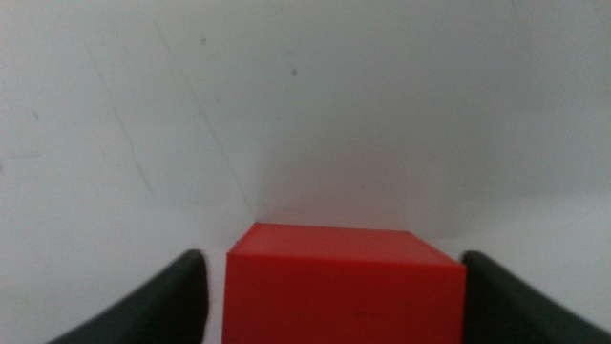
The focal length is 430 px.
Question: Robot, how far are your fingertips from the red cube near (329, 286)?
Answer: About 0.030 m

